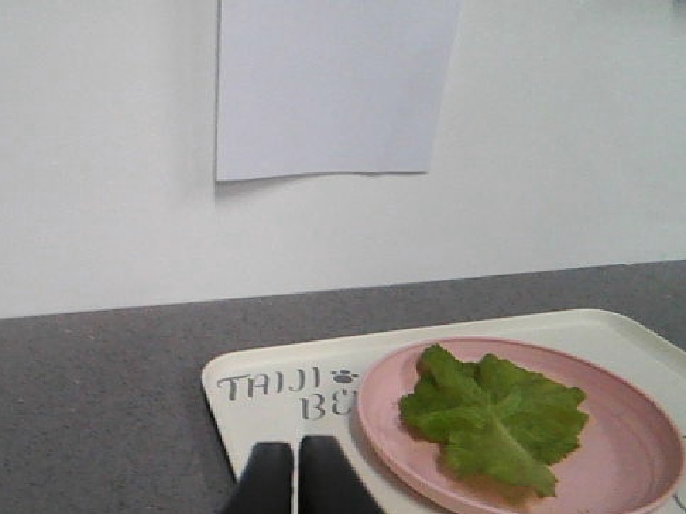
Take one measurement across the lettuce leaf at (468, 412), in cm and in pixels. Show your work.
True size ~ 10.8 cm
Opposite edges: (413, 390), (569, 452)
Size in the image = sqrt((569 - 413)**2 + (452 - 390)**2) = 168 px
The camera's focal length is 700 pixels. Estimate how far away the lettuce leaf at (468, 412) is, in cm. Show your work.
Distance = focal length * true size / size in the image = 700 * 10.8 / 168 = 45.0 cm
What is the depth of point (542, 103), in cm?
65.5
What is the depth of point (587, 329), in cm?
61.4
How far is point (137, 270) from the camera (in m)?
0.623
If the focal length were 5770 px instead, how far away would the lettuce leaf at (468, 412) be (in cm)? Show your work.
Distance = focal length * true size / size in the image = 5770 * 10.8 / 168 = 370.9 cm
